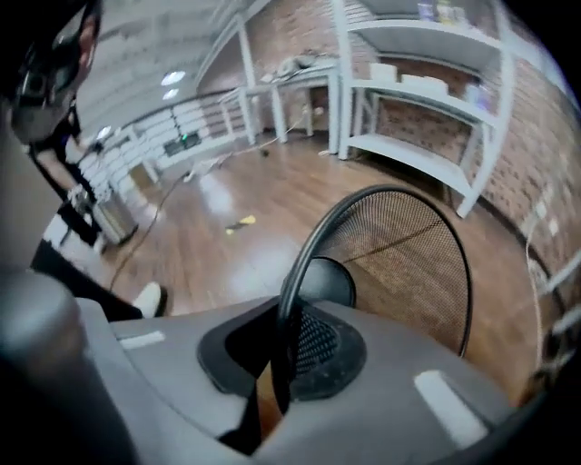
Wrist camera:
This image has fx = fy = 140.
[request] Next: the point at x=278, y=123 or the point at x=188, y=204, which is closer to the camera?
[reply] the point at x=188, y=204
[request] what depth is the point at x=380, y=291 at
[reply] 35.5 cm
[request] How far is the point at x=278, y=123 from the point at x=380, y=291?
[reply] 179.0 cm
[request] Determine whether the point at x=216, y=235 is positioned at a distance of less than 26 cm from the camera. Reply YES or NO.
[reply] NO
